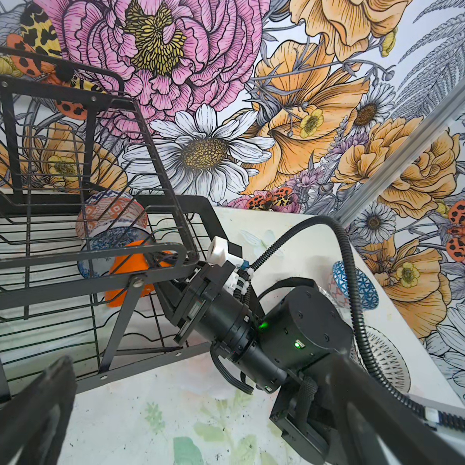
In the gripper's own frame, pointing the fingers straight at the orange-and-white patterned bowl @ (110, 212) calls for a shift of 14.6 centimeters to the left and 7.7 centimeters down.
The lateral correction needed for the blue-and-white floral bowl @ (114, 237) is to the left.
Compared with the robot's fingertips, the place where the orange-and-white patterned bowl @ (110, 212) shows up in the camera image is higher.
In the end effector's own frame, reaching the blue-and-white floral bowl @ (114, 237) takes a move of 13.2 centimeters to the left, 9.9 centimeters down and 27.0 centimeters forward.
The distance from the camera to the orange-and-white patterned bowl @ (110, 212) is 40.1 centimeters.
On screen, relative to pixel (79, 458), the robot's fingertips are higher.
